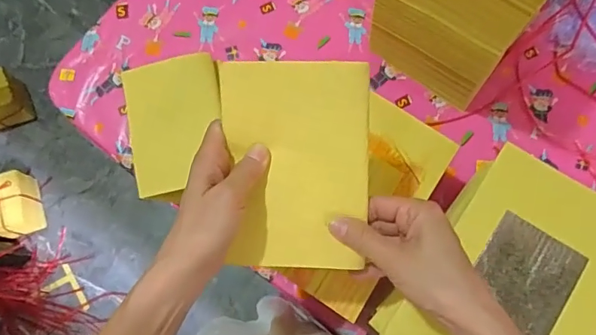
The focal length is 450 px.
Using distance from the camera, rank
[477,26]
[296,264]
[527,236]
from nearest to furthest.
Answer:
[296,264]
[527,236]
[477,26]

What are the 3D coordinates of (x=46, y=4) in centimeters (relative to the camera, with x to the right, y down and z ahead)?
(-81.8, -52.9, 145.8)

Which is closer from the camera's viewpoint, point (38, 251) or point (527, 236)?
point (527, 236)

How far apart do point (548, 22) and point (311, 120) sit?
0.466 meters

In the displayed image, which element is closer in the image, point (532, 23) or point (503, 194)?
point (503, 194)

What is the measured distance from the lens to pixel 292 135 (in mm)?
354

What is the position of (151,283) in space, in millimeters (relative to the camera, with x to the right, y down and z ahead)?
(-99, 79, 304)

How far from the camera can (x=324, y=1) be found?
2.224ft

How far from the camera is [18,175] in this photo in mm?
1242

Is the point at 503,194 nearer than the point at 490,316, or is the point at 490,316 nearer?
the point at 490,316

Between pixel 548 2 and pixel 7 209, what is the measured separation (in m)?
1.333

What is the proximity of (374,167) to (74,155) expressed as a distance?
119.7 cm

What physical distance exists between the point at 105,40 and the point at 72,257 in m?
0.893

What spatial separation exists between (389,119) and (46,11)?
4.553ft

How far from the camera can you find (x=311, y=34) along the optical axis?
66.8 centimetres

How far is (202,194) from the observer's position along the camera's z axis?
31.6 centimetres

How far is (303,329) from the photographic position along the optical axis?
533 millimetres

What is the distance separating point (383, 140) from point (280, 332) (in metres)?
0.240

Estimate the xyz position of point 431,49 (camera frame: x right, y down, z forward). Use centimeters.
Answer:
(16.5, -14.5, 55.4)

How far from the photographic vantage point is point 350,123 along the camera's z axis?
34.6 cm

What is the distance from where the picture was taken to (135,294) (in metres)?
0.305

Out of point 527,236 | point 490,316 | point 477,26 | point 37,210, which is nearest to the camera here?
point 490,316

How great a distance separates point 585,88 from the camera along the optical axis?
640 millimetres
